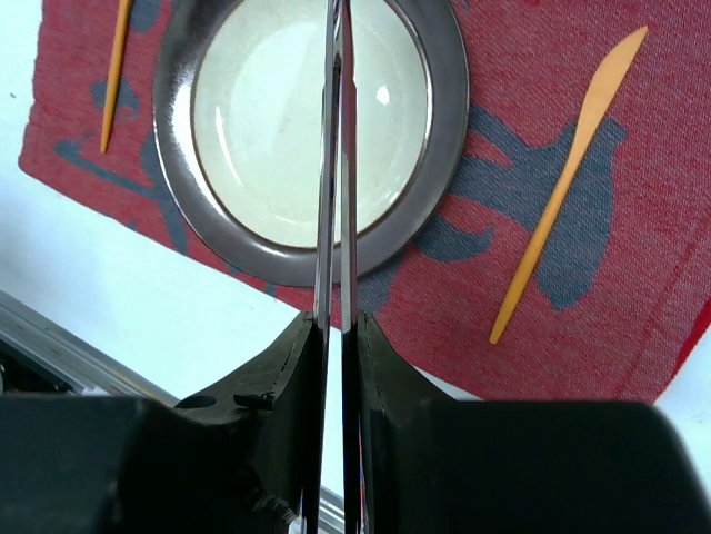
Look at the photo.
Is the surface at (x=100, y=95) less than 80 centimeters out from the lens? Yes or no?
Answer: yes
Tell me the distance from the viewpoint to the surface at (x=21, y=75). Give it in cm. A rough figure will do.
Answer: 40 centimeters
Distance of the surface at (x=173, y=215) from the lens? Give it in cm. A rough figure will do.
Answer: 35 centimeters
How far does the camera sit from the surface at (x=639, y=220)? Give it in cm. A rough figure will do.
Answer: 24 centimeters
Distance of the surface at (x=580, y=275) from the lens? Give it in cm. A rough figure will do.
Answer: 25 centimeters
